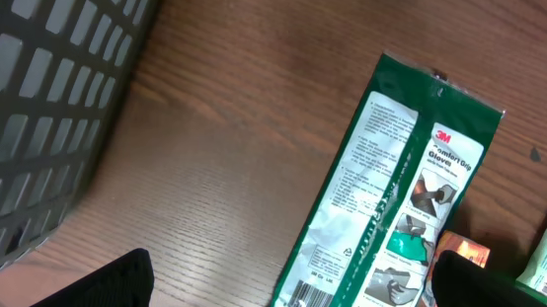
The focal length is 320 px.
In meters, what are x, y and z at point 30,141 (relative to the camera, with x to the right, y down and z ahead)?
(-0.138, -0.007, 0.187)

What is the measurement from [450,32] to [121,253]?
15.45 inches

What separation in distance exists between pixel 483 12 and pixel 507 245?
241 mm

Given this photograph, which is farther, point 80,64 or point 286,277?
point 286,277

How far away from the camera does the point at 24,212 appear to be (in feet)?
0.696

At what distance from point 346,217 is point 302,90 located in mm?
130

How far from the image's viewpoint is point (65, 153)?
0.232 metres

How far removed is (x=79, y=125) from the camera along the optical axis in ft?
0.770

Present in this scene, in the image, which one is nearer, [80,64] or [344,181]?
[80,64]

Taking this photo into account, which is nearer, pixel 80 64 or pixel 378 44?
pixel 80 64

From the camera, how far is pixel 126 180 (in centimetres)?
31.5

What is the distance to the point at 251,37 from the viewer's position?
312 millimetres

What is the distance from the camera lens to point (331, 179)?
310mm

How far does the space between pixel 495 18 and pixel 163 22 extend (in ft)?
1.085

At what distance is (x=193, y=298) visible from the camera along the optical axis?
31.9 cm

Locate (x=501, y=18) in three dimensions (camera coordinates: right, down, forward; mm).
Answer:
(232, -138, 312)

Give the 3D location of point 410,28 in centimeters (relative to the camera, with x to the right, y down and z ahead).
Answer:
(13.7, -12.5, 31.2)

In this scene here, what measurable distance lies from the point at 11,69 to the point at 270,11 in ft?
0.722

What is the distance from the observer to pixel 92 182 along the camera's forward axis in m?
0.315

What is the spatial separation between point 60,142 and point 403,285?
12.18 inches

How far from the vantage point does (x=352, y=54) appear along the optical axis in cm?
31.2
